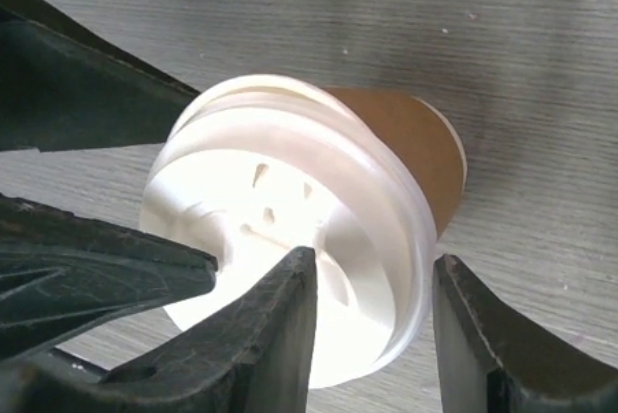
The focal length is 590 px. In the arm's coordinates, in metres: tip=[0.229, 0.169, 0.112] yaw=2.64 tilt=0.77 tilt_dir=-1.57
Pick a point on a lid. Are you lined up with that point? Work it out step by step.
Lid: pixel (282, 216)
Going straight down, the gripper lands at: (372, 266)
Offset right in the image ≈ -0.021 m
Offset up in the image ≈ 0.013 m
Image right, in the arm's axes = (cos(yaw), sin(yaw)) = (cos(2.64), sin(2.64)) = (-0.877, 0.481)
Image up, in the arm's axes = (-sin(yaw), cos(yaw)) = (-0.481, -0.877)
Move = offset right * image right + offset up * image up = -0.021 * (-0.877, 0.481) + 0.013 * (-0.481, -0.877) = (0.012, -0.022) m
Target = tip + move = (0.229, 0.169) + (0.012, -0.022) = (0.241, 0.147) m
Length of the move = sqrt(0.012^2 + (-0.022)^2) = 0.025 m
Lined up (within 0.02 m)? 0.025 >= 0.02, so no
